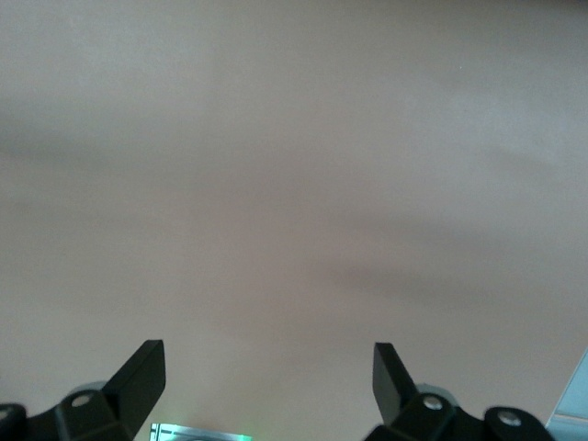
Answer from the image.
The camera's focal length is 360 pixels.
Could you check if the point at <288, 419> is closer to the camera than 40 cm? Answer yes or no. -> no
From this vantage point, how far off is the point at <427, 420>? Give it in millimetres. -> 98 mm
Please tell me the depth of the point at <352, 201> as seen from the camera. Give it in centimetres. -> 56.8 cm
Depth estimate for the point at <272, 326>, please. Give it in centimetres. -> 62.6 cm
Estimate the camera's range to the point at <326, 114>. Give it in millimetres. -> 530 mm
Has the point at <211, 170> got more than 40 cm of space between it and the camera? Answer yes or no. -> yes
